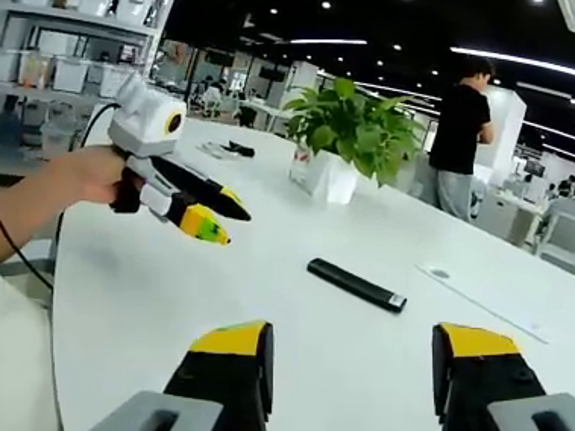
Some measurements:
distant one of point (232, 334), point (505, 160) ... point (505, 160)
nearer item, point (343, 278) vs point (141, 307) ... point (141, 307)
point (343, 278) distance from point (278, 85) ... 208.2 inches
